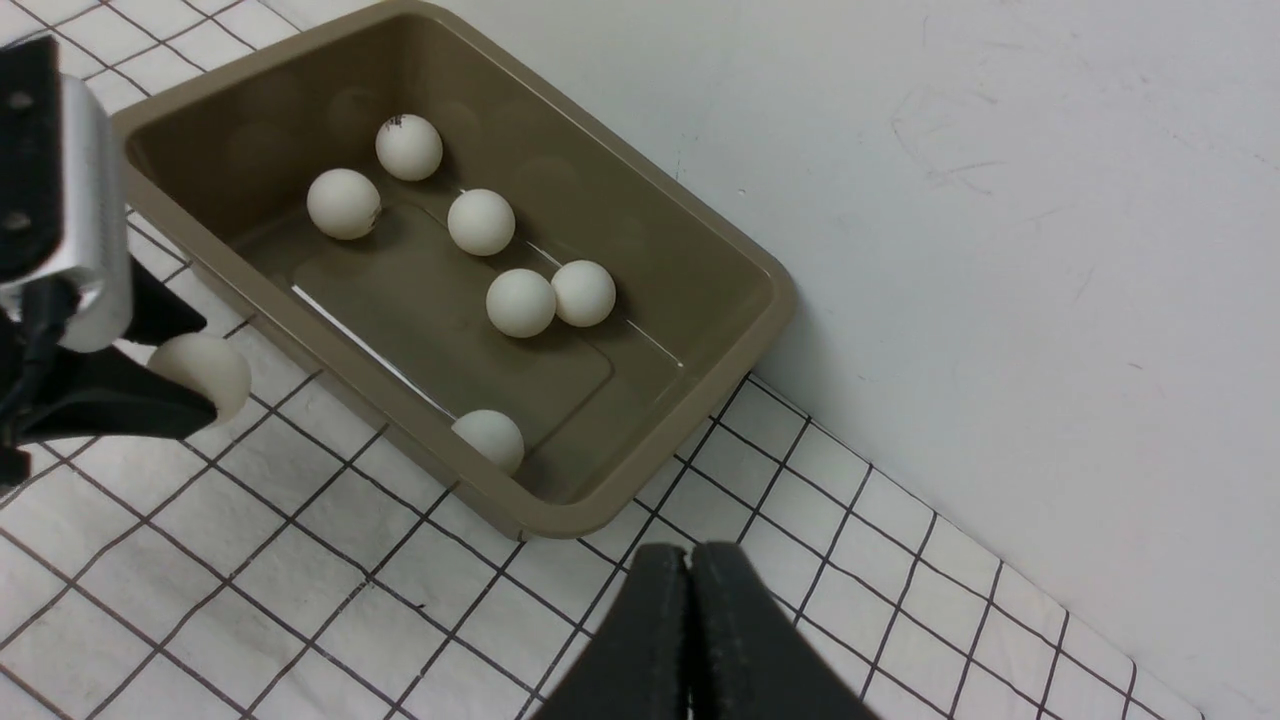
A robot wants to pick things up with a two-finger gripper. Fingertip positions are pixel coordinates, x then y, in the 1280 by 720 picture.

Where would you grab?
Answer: [[495, 268], [552, 372]]

